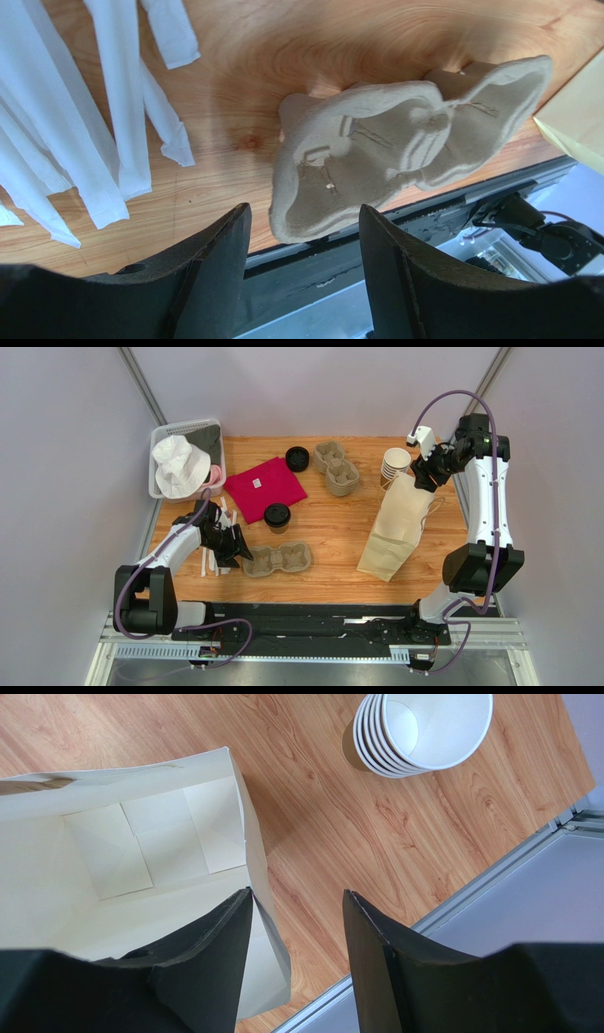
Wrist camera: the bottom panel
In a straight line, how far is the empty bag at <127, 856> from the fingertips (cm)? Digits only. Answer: 29.1
